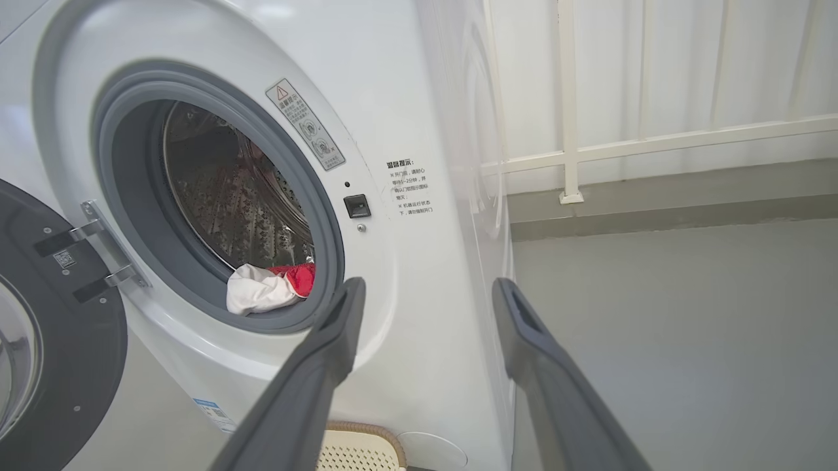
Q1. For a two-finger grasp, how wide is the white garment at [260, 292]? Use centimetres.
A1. 8.7 cm

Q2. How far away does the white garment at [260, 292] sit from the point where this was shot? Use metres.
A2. 0.442 m

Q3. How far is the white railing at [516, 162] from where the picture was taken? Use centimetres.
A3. 99.0 cm

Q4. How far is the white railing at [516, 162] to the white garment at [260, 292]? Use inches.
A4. 32.1 in

